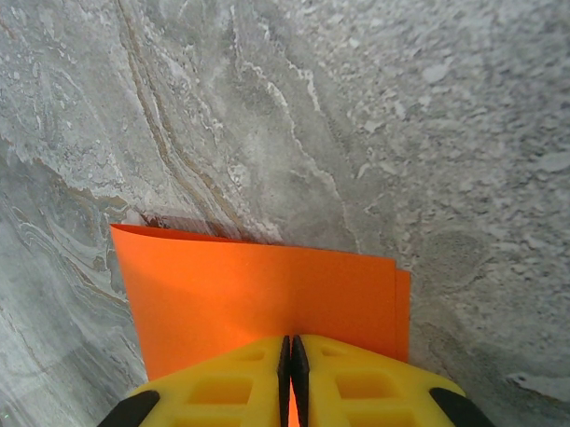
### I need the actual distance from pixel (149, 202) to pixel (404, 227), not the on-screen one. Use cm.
7.9 cm

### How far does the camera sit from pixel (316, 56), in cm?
6.9 cm

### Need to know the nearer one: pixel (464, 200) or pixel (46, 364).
pixel (464, 200)

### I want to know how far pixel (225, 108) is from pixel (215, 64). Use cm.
1.0 cm

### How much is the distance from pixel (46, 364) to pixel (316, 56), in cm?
24.2 cm

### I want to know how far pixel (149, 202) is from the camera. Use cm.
11.3 cm

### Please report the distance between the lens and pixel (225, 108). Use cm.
8.6 cm

